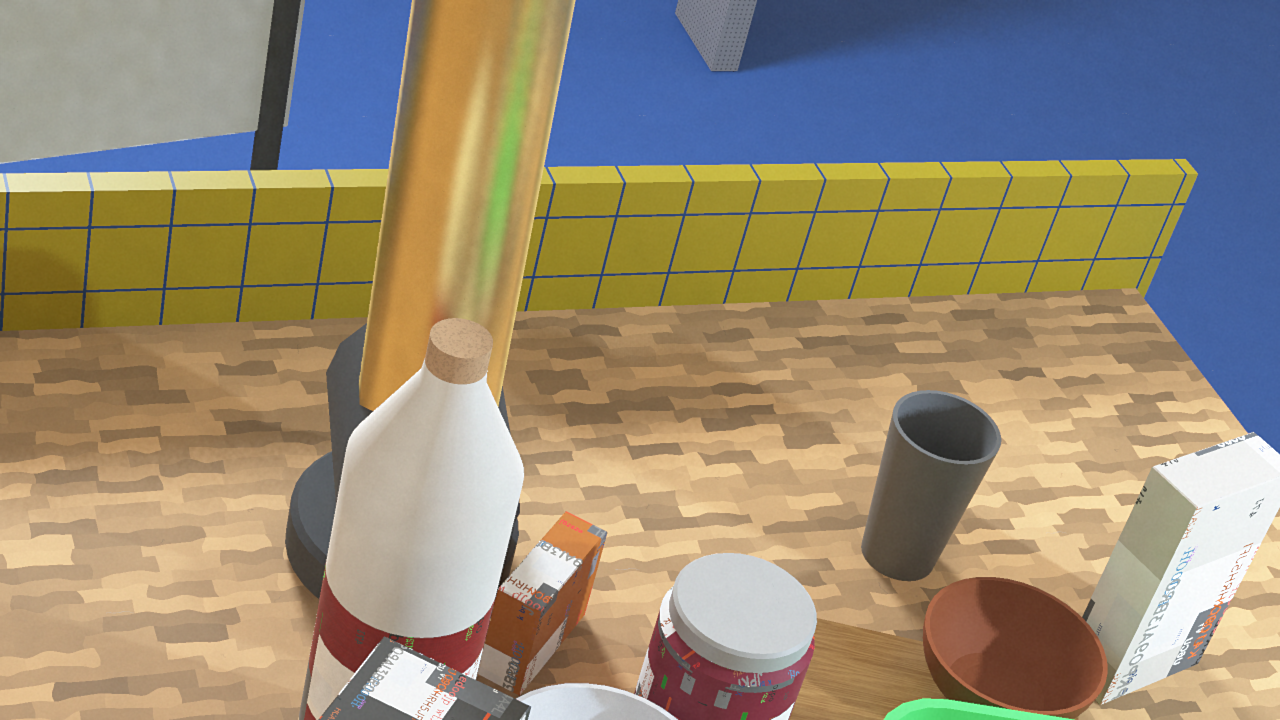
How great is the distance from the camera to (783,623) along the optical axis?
49.45 inches

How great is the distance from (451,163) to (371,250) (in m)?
0.372

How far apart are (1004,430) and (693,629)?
458mm

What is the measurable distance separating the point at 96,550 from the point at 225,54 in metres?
1.001

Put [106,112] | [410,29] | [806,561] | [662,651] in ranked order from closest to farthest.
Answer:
[410,29] → [662,651] → [806,561] → [106,112]

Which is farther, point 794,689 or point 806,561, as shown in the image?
point 806,561

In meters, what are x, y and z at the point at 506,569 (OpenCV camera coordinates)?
(-0.080, 0.126, 1.364)

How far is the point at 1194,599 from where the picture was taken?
139.8cm

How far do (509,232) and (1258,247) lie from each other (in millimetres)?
2767

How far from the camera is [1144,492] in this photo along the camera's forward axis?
1.348 m

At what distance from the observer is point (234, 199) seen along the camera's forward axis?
4.811ft

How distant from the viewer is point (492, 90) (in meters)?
1.140

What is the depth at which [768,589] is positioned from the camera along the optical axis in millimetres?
1275

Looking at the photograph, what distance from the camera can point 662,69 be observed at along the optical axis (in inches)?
149.07

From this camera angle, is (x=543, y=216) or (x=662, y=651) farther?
(x=543, y=216)

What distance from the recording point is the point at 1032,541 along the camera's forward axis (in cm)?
153.1

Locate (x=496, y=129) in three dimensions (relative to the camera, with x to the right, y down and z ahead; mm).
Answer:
(-73, -118, 1157)
